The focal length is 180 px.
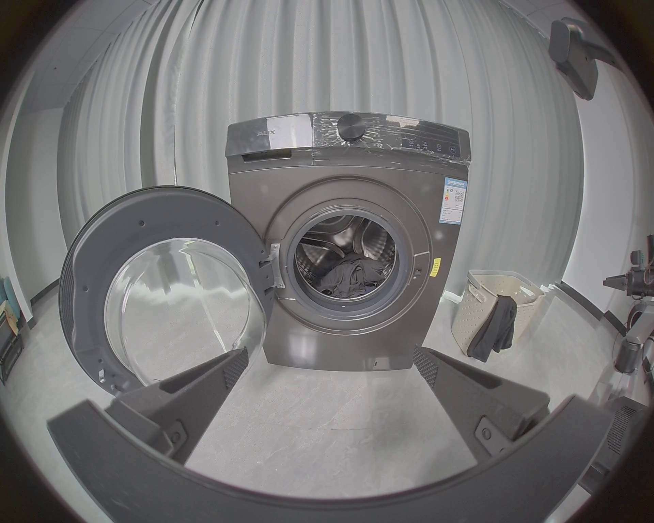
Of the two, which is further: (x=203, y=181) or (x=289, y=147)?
(x=203, y=181)

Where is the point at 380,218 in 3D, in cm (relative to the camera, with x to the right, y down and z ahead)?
(12.4, -9.9, 39.6)

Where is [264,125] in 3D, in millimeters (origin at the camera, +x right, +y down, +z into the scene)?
(-139, -302, 326)

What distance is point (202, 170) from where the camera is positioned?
871mm

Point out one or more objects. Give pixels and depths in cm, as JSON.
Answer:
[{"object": "machine", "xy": [354, 238], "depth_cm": 70.6}]

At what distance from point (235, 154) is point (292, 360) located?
2.274 ft

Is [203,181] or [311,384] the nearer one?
[311,384]

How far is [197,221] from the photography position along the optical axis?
0.255 meters

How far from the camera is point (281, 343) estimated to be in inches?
22.91

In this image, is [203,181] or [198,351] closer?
[198,351]

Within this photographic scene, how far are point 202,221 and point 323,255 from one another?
0.549 meters

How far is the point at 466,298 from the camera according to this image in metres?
0.678

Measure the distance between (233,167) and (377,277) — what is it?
54.9cm

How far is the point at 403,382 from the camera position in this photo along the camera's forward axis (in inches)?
22.62

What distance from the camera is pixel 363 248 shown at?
0.716 m

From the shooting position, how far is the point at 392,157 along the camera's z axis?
33.4 cm

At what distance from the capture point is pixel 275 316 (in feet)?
1.737

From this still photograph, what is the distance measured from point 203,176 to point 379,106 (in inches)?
42.35
